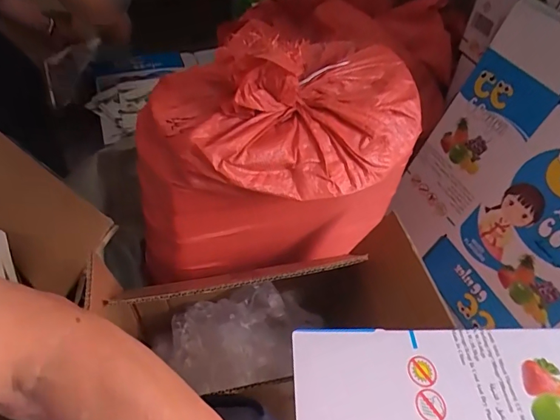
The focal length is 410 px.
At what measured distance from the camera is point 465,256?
3.307 ft

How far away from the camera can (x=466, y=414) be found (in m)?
0.43

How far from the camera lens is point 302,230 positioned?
29.34 inches

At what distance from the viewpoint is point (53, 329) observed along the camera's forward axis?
0.911 ft

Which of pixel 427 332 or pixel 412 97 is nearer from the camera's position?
pixel 427 332

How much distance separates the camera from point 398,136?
622 millimetres

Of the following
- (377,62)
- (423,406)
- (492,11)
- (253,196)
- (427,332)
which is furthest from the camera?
(492,11)

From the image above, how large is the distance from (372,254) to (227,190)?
0.30 m

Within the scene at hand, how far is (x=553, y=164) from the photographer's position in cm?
83.9

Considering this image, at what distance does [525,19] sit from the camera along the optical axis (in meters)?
0.94

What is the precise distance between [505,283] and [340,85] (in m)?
0.60

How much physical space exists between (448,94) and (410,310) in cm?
80.7

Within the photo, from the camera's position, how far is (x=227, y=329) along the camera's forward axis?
0.68 m

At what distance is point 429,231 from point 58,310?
967mm

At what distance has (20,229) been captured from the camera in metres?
0.74

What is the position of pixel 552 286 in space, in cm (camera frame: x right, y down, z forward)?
(54.7, 15.4, 83.1)

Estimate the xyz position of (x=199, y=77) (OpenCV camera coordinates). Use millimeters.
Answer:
(-127, -208, 651)

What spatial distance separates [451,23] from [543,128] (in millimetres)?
550

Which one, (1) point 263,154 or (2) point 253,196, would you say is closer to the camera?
(1) point 263,154

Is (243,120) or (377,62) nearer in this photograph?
(243,120)

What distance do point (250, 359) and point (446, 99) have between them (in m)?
1.01

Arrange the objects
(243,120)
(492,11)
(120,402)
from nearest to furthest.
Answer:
(120,402) → (243,120) → (492,11)

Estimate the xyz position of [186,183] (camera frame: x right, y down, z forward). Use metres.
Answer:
(-0.122, -0.035, 0.543)
